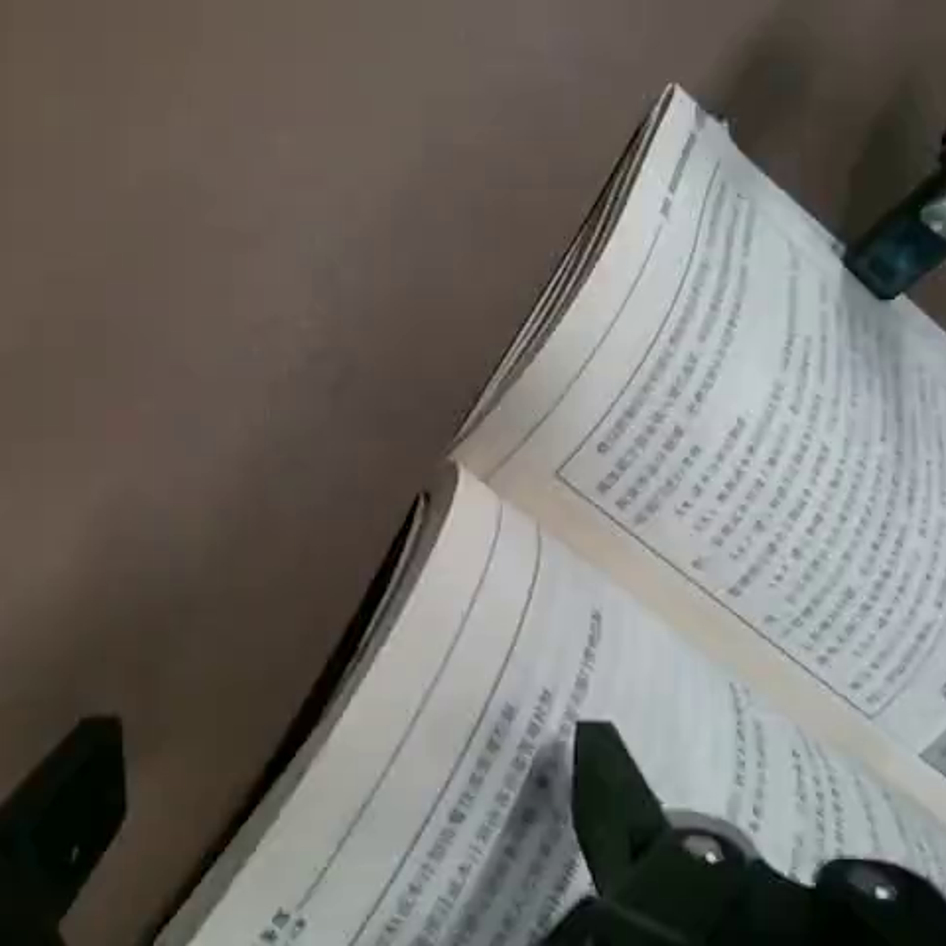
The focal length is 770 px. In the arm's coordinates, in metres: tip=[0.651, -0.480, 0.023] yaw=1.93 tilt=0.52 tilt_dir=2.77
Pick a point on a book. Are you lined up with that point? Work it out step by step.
Book: at (716, 527)
Where the gripper would land: (353, 731)
Gap right in the picture ≈ 0.096 m
Gap up in the picture ≈ 0.048 m
Picture right, in the arm's axes = (cos(yaw), sin(yaw)) = (cos(1.93), sin(1.93)) = (-0.352, 0.936)
Picture up, in the arm's axes = (-sin(yaw), cos(yaw)) = (-0.936, -0.352)
Move = gap right × picture right + gap up × picture up = 0.096 × (-0.352, 0.936) + 0.048 × (-0.936, -0.352) = (-0.079, 0.073) m
New position = tip + move = (0.651, -0.480) + (-0.079, 0.073) = (0.572, -0.407) m
Length of the move = √((-0.079)² + 0.073²) = 0.108 m
Lined up (within 0.02 m)? 0.108 ≥ 0.02, so no
